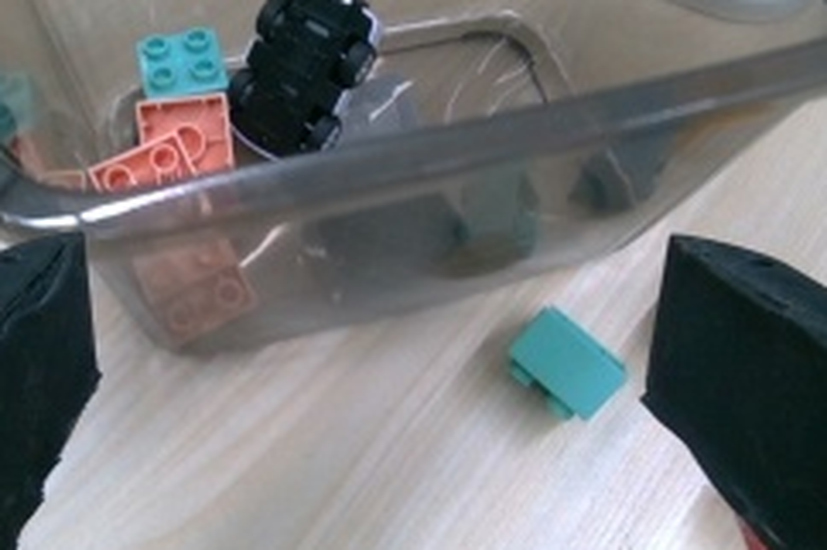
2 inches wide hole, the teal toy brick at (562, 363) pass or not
Yes.
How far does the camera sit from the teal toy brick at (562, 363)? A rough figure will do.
Around 9 inches.
